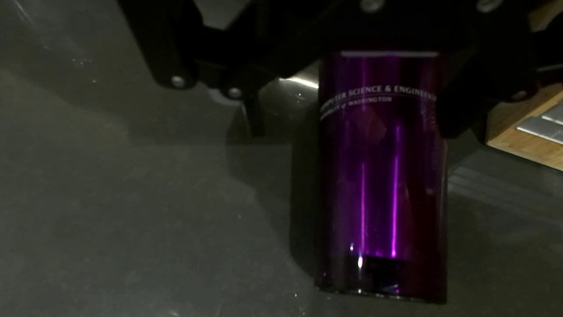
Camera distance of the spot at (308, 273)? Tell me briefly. About 6.4 in.
